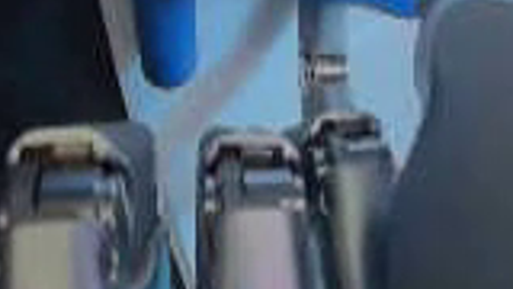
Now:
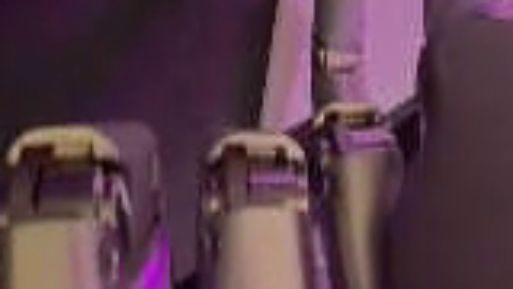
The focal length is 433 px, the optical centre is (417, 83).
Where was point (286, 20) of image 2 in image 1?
[164, 203]
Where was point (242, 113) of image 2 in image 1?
out of view
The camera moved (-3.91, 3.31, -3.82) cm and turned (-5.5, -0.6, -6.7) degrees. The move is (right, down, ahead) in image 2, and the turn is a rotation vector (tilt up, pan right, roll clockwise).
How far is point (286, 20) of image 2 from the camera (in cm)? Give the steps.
In image 1: (164, 203)
Lens distortion: too large to triangulate
Depth ≈ 18.7 cm
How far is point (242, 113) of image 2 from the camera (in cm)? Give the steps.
In image 1: out of view, so can't triangulate
Depth ≈ 21.5 cm
